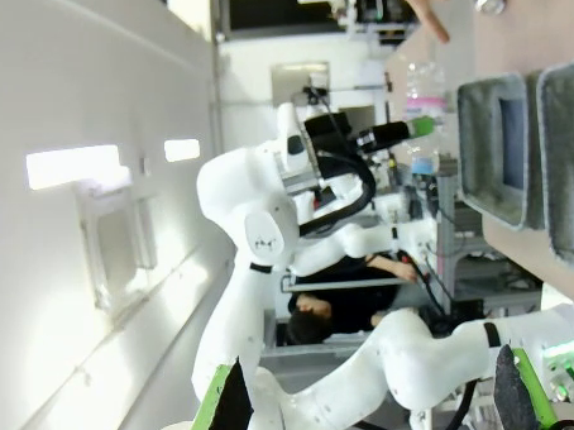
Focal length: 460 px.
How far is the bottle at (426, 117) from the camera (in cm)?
68.4
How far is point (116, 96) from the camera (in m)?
3.064
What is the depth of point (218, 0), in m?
5.919
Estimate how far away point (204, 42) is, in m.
5.578
